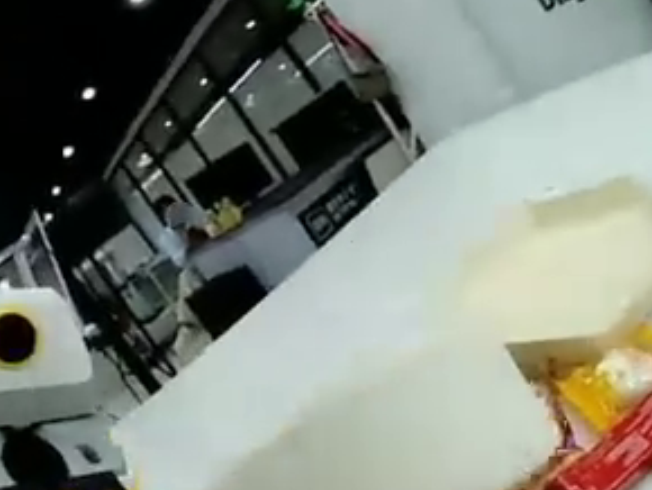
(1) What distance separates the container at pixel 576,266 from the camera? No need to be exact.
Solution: 0.3 meters
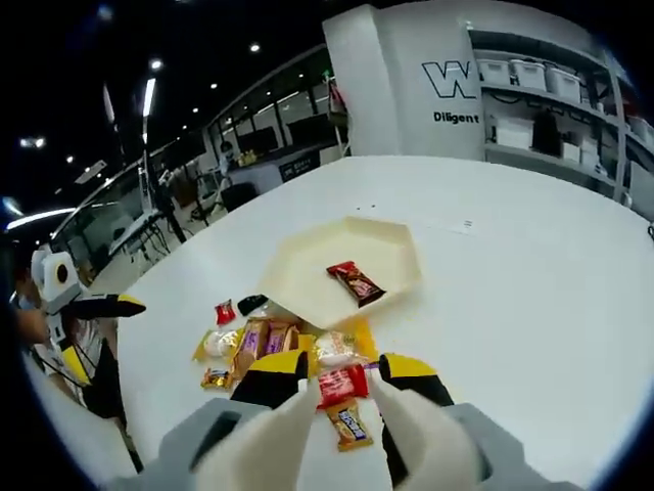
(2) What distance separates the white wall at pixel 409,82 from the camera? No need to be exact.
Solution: 1.8 meters
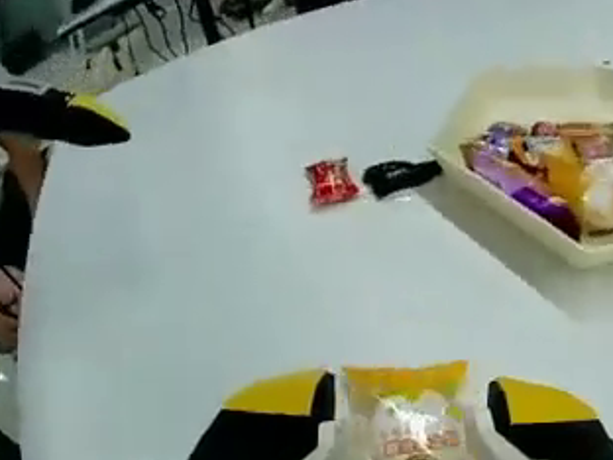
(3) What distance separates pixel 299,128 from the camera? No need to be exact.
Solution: 0.3 meters
